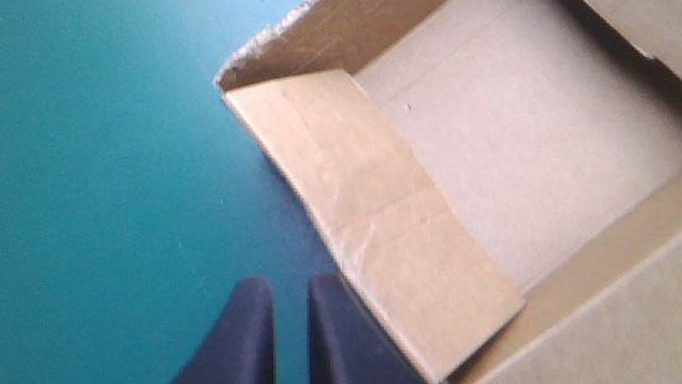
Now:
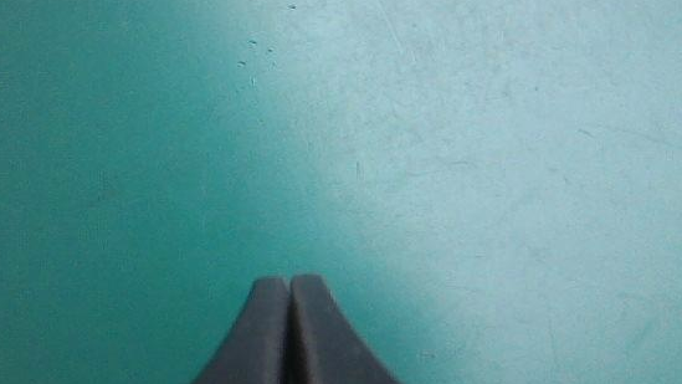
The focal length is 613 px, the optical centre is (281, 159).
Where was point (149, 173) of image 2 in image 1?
out of view
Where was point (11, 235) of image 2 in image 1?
out of view
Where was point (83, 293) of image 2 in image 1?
out of view
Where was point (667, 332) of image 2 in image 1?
out of view
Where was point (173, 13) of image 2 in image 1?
hidden
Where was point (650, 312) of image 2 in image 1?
out of view
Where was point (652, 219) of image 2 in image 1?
out of view
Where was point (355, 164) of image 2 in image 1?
out of view
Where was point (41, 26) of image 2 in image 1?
out of view
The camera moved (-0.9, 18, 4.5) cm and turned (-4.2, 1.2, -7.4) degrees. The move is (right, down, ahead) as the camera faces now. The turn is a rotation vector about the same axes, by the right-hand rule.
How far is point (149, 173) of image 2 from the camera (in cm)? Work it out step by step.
Same point in image 1: out of view, so can't triangulate
Depth by eye ≈ 32.5 cm
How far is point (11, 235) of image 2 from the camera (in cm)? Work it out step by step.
Same point in image 1: out of view, so can't triangulate
Depth by eye ≈ 32.9 cm
